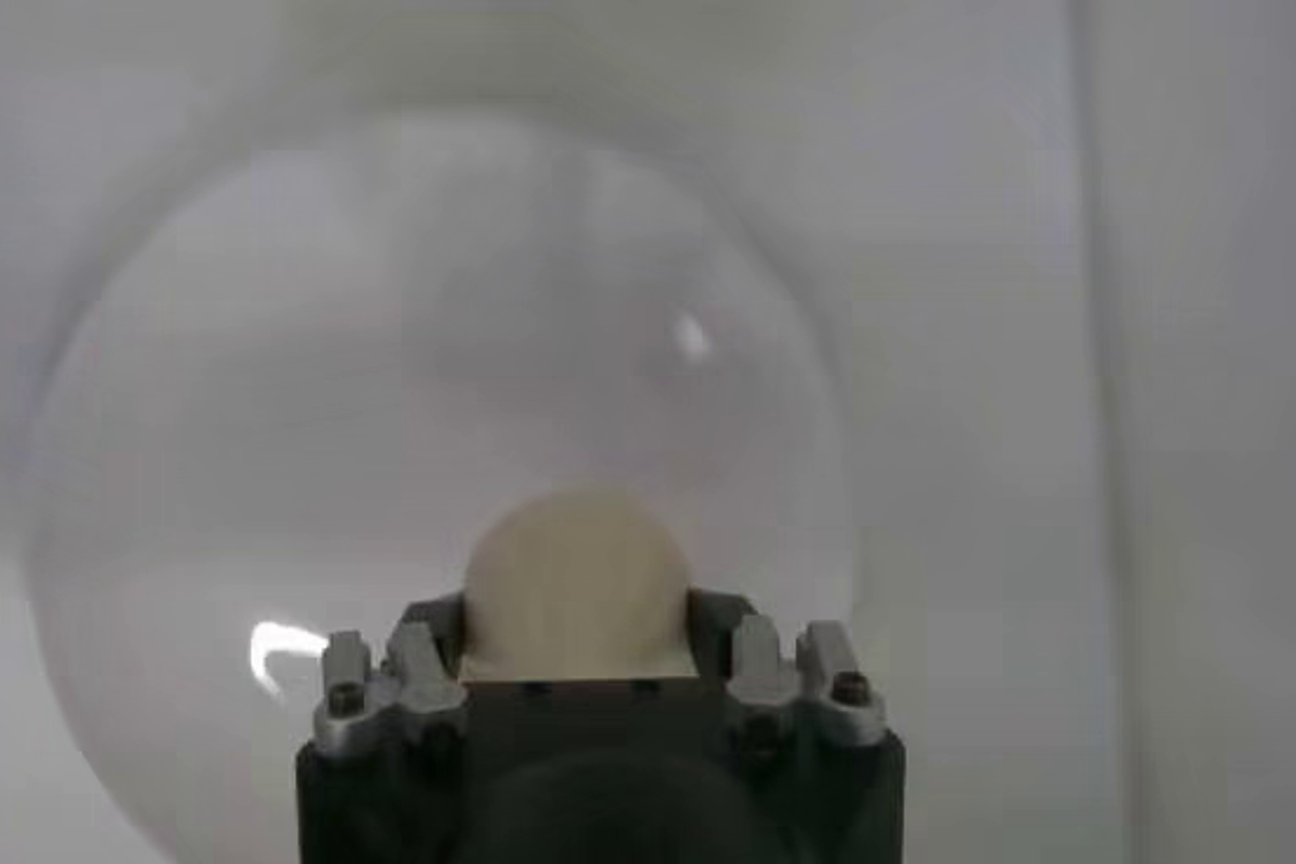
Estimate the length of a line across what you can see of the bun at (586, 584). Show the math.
True span ≈ 6.7 cm
Opposite edges: (464, 586), (689, 583)
Span in the image = √((689 - 464)² + (586 - 583)²) = 225 px
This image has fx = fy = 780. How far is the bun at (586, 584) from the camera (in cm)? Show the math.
Depth = focal length · true span / span in the image = 780 · 6.7 / 225 = 23.2 cm
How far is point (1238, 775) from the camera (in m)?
0.340
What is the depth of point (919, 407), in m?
0.349
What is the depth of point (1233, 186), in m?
0.374
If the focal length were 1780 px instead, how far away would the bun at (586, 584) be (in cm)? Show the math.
Depth = focal length · true span / span in the image = 1780 · 6.7 / 225 = 53.0 cm
